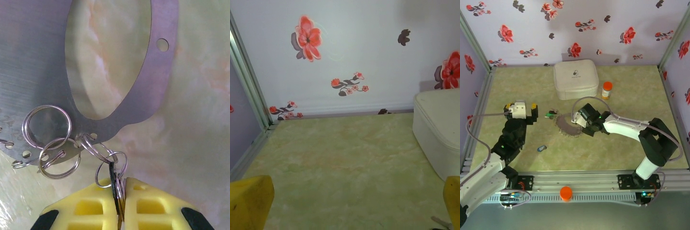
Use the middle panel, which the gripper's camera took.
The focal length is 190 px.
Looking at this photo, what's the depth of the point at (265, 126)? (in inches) Approx. 26.4 inches.
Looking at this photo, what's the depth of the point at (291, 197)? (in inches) Approx. 14.7 inches.
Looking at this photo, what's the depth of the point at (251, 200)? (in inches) Approx. 3.1 inches.
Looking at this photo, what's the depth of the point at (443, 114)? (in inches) Approx. 15.1 inches.
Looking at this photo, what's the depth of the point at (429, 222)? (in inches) Approx. 11.6 inches.
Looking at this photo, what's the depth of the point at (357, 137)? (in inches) Approx. 20.0 inches.
